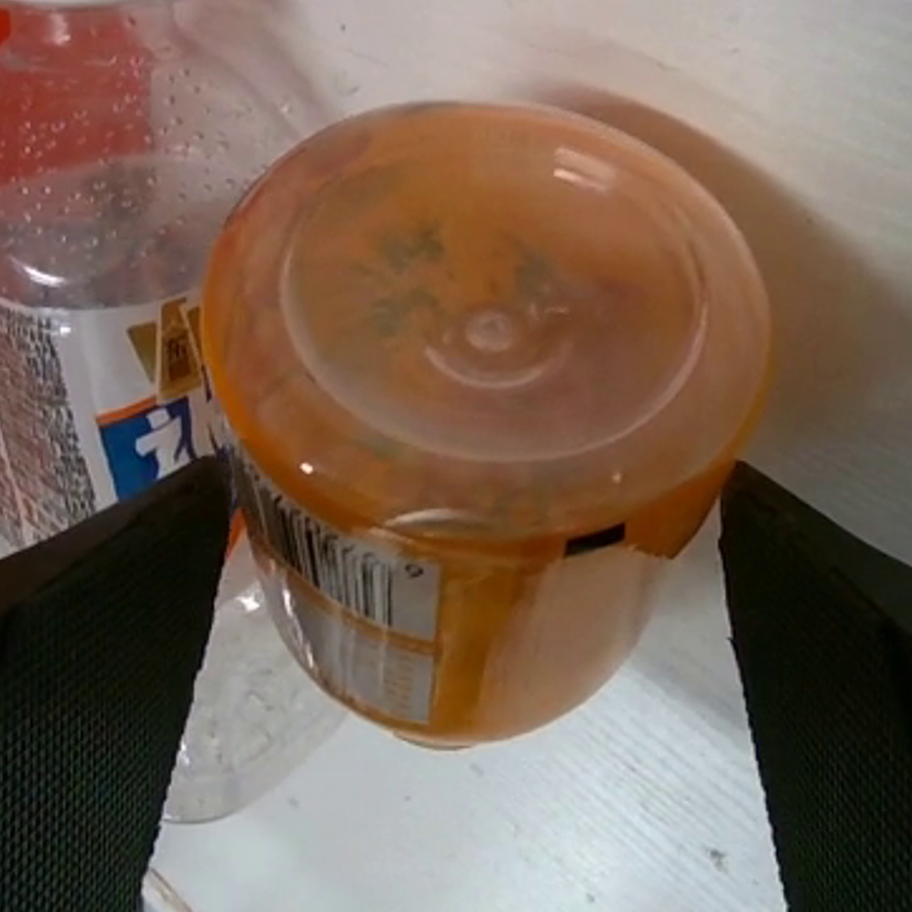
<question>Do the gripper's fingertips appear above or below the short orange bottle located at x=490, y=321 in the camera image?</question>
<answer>below</answer>
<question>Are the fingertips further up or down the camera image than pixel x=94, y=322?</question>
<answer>down</answer>
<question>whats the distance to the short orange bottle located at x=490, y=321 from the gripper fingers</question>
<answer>roughly 3.4 cm</answer>
